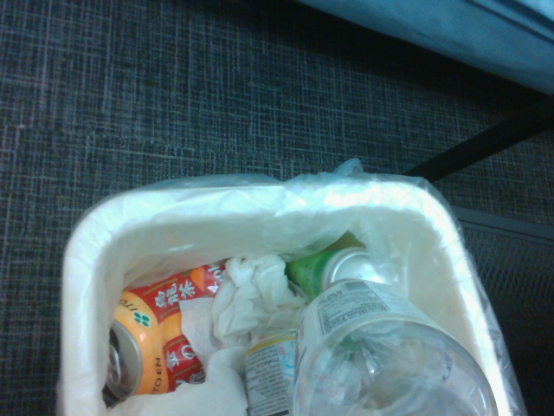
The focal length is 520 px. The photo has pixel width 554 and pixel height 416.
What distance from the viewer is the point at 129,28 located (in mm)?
490

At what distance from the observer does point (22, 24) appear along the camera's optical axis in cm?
45.4

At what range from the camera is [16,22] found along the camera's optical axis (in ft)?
1.484

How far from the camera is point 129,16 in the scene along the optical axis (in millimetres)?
494

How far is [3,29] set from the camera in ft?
1.462

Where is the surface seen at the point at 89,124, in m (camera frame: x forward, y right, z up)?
(0.458, -0.162, 0.074)

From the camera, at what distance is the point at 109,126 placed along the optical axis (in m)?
0.464

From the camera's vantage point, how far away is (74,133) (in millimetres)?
452

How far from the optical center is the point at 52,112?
1.473 feet

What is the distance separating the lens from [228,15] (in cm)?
53.5
